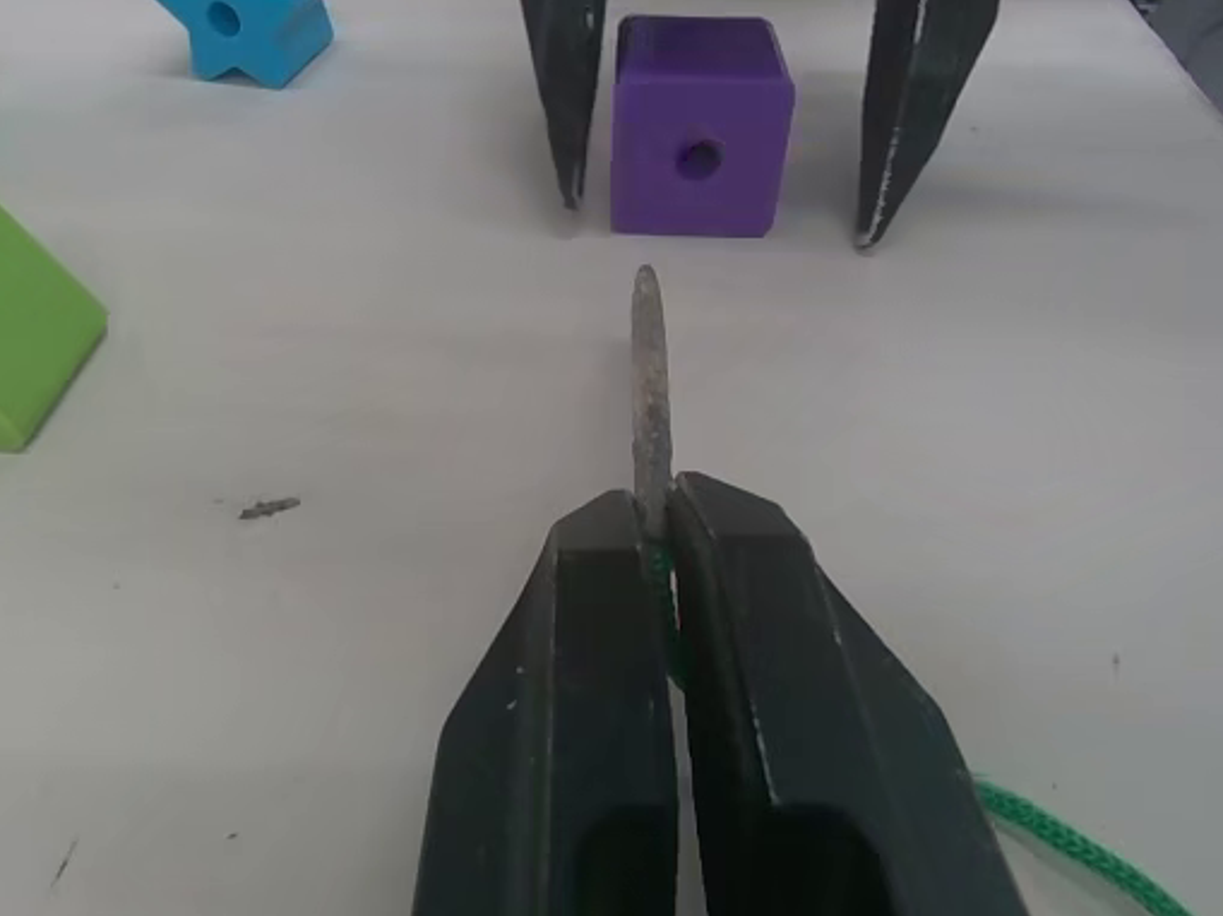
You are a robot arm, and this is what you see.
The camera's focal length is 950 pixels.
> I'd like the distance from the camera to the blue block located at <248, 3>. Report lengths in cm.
That's 20.1 cm.
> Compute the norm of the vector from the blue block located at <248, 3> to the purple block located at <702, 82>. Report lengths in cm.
Roughly 10.8 cm.
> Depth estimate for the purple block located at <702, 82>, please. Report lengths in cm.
Around 15.1 cm.
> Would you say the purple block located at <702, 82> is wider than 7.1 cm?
No
